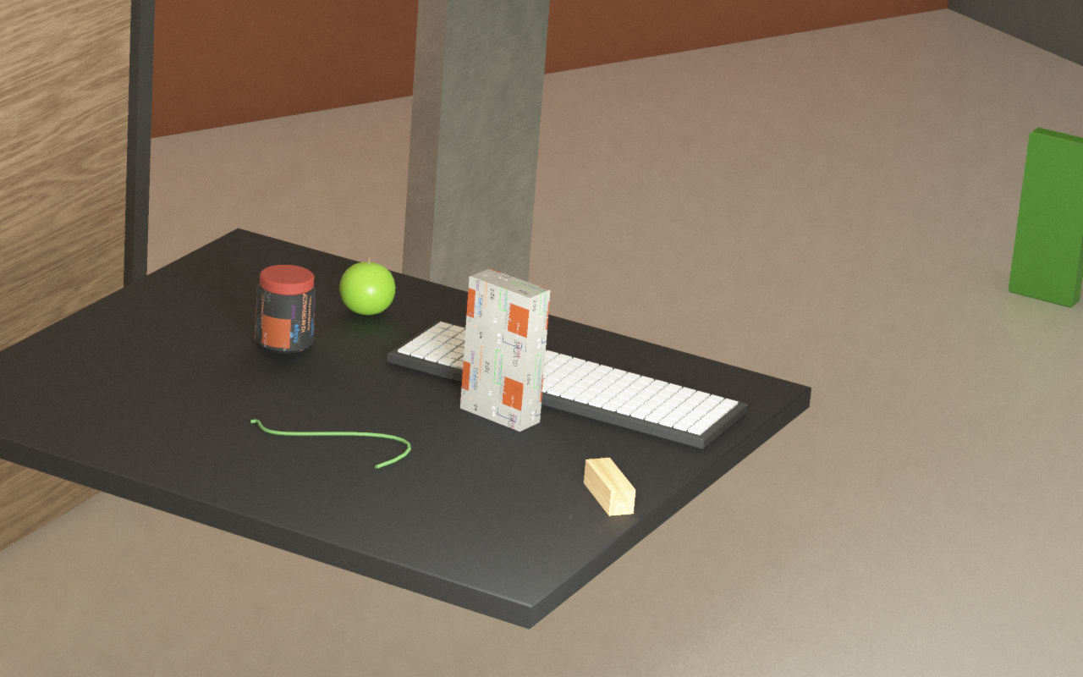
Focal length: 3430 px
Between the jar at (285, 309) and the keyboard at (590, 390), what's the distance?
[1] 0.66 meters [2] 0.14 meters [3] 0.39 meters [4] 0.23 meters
3
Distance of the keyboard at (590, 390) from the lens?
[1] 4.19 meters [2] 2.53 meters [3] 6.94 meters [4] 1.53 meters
1
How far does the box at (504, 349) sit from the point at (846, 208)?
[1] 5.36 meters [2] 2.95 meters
2
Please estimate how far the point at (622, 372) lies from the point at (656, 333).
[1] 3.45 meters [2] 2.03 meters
2
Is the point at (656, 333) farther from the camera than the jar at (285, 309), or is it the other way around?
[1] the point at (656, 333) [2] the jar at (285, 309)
1
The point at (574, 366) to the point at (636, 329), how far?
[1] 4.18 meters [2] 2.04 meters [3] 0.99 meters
2
